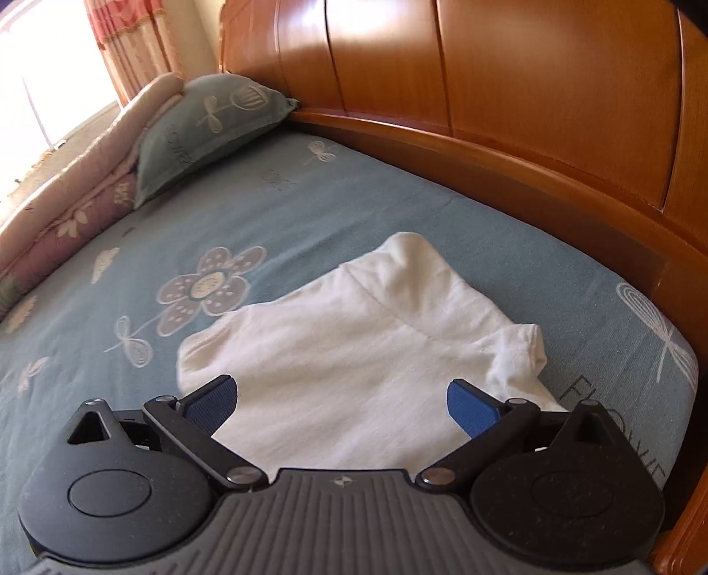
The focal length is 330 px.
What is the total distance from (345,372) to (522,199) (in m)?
0.252

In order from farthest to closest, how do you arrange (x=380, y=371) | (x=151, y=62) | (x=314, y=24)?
(x=151, y=62) → (x=314, y=24) → (x=380, y=371)

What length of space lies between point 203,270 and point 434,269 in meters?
0.300

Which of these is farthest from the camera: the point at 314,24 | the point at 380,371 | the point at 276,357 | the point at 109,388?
the point at 314,24

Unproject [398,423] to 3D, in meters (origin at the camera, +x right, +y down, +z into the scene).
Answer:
(0.030, 0.064, 0.164)

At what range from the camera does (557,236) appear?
0.889 feet

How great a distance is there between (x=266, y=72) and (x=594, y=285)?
0.920 m

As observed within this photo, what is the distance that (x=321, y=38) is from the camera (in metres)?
0.448

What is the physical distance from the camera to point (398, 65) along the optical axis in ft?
1.126

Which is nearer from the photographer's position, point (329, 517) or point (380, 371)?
point (329, 517)

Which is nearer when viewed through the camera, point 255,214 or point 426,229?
point 426,229

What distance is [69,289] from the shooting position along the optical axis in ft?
1.741

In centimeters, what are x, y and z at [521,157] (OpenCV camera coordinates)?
(16.8, -13.7, 25.5)

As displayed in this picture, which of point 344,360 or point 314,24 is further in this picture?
point 314,24

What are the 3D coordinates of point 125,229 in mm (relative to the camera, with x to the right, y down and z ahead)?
(-509, -174, 639)

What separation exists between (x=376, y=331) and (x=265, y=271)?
0.187 meters

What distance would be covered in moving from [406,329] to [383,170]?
0.323 metres

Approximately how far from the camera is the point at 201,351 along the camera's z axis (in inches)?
9.80

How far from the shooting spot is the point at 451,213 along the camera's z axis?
33.5 centimetres

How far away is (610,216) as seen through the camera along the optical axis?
192mm

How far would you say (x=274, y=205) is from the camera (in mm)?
463

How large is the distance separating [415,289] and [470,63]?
25.3 cm

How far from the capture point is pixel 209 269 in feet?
1.302
